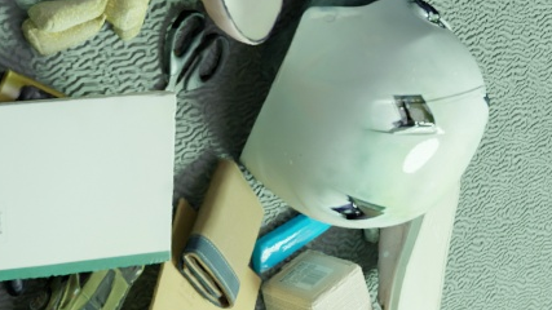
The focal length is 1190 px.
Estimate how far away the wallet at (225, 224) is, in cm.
110.7
